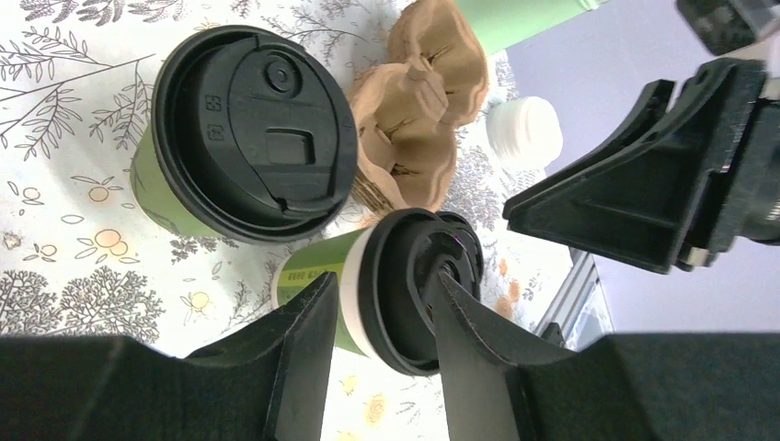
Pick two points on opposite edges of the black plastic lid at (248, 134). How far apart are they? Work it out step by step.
Real size ≈ 7.8 cm
Opposite edges: (154, 134), (355, 134)
Apparent size = 355 − 154 = 201 px
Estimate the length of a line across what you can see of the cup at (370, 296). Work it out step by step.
Real size ≈ 8.4 cm
Opposite edges: (341, 348), (420, 209)
Apparent size = √((420 − 341)² + (348 − 209)²) = 160 px
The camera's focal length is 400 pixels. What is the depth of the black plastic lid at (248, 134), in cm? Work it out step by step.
Distance from the camera = focal length × real size / apparent size = 400 × 7.8 / 201 = 15.5 cm
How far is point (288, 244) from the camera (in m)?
0.286
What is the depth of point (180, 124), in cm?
13.3
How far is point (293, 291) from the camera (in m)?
0.240
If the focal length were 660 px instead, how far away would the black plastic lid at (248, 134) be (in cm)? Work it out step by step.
Distance from the camera = focal length × real size / apparent size = 660 × 7.8 / 201 = 25.6 cm
